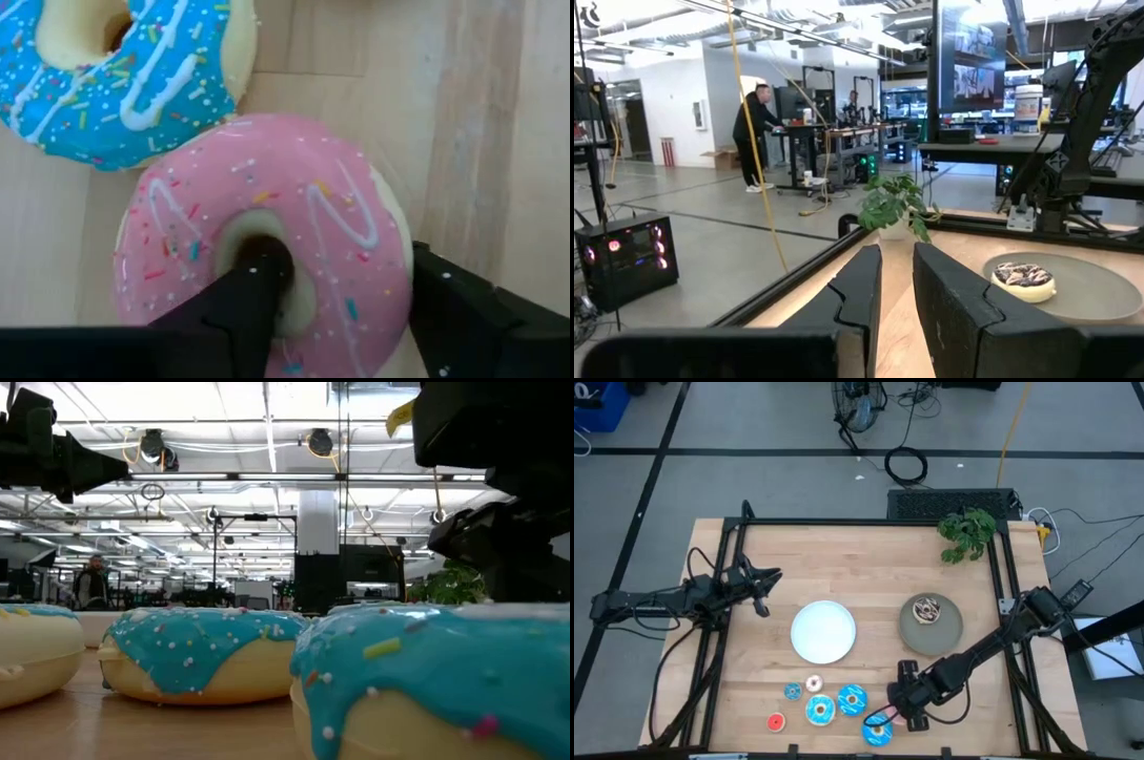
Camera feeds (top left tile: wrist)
(1) Which one are the fingertips closer to: the pink donut at pixel <271, 243> or the blue donut at pixel <119, 74>?
Solution: The pink donut is the closer one.
